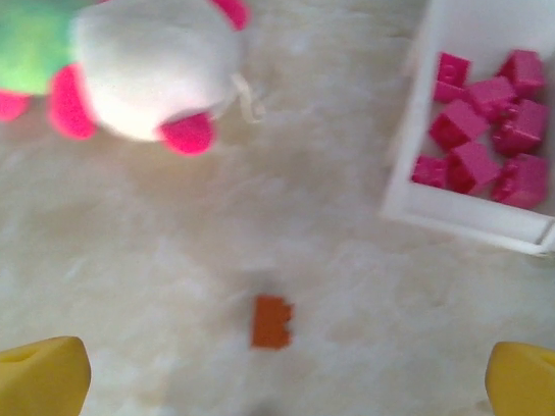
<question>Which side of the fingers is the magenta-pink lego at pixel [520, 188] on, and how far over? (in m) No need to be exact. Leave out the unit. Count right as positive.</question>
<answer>0.16</answer>
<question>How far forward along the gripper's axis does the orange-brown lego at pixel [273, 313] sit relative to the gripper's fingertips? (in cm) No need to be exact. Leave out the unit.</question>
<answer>12</answer>
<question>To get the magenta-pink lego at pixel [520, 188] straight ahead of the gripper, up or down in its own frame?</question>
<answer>down</answer>
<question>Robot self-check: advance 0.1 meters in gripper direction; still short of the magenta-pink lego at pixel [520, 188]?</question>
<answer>yes</answer>
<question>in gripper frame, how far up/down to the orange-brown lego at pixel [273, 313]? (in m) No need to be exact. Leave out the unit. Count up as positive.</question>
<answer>-0.09</answer>
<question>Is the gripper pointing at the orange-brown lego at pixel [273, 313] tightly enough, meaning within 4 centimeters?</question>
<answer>no</answer>
